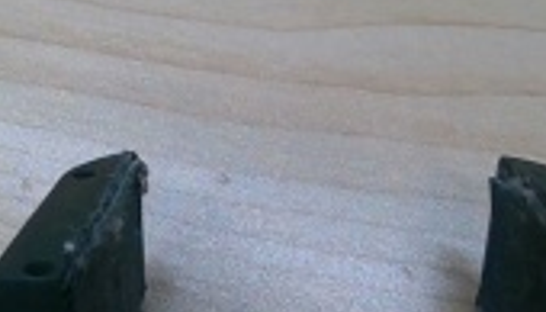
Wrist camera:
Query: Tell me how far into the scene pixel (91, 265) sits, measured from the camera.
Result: It's 7.1 centimeters away.
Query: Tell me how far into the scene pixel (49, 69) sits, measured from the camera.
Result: It's 13.0 centimeters away.
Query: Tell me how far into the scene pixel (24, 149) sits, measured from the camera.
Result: It's 12.0 centimeters away.
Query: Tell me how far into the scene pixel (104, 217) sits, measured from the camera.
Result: It's 7.8 centimeters away.
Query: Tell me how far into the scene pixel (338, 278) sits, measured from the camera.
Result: It's 11.0 centimeters away.
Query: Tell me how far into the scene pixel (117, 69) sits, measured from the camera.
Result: It's 13.0 centimeters away.
